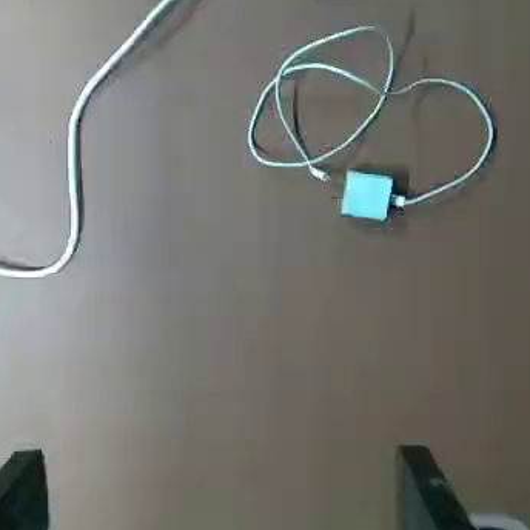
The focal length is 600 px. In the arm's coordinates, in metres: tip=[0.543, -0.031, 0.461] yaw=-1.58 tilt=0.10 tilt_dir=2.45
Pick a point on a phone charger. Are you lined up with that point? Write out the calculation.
Phone charger: at (370, 196)
Spot straight below the gripper: (281, 210)
Gap right in the image ≈ 0.086 m
Gap up in the image ≈ 0.017 m
Image right, in the arm's axes = (cos(yaw), sin(yaw)) = (cos(-1.58), sin(-1.58)) = (-0.009, -1.000)
Image up, in the arm's axes = (-sin(yaw), cos(yaw)) = (1.000, -0.009)
Move = gap right × image right + gap up × image up = 0.086 × (-0.009, -1.000) + 0.017 × (1.000, -0.009) = (0.016, -0.086) m
Goal = tip + move = (0.543, -0.031) + (0.016, -0.086) = (0.559, -0.117) m
Length of the move = √(0.016² + (-0.086)²) = 0.087 m
Lined up (within 0.02 m)? 0.087 ≥ 0.02, so no
